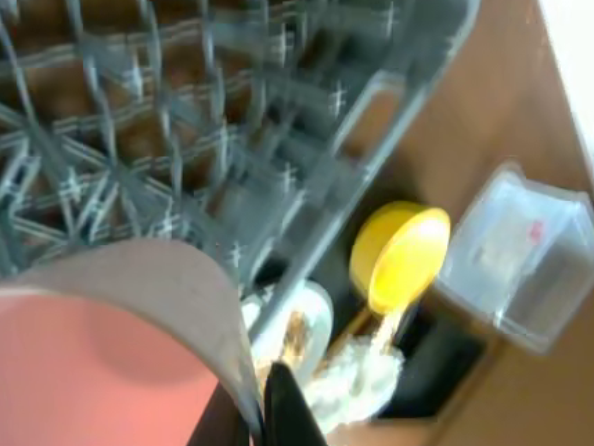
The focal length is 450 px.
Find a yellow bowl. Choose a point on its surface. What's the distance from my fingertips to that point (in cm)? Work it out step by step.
Where the fingertips would meet: at (256, 388), depth ≈ 9.5 cm
Yellow bowl: at (400, 247), depth ≈ 49.4 cm
Ahead = object depth - fingertip depth = 49.4 - 9.5 = 39.9 cm
Right of the fingertips ≈ 15.4 cm
Down from the fingertips ≈ -1.4 cm
Straight-line distance = sqrt(ahead^2 + right^2 + down^2) = sqrt(39.9^2 + 15.4^2 + (-1.4)^2) = 42.8 cm
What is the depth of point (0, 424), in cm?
11.4
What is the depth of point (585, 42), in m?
0.527
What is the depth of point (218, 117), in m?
0.313
